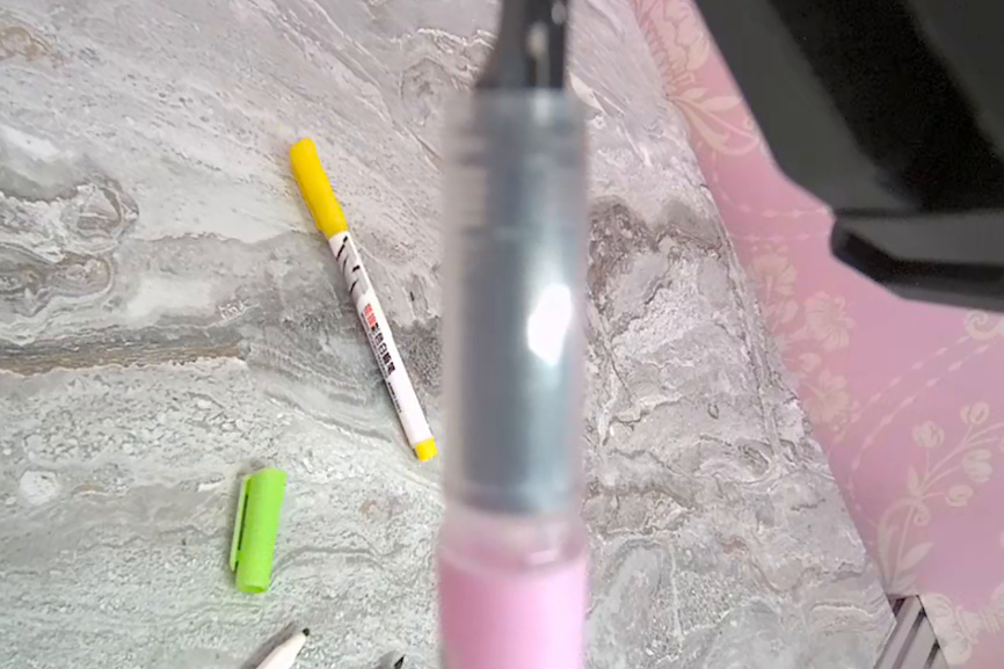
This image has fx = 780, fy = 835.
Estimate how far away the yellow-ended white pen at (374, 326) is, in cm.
32.2
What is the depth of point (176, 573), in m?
0.26
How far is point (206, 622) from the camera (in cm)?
26.2
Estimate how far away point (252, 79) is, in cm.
35.2
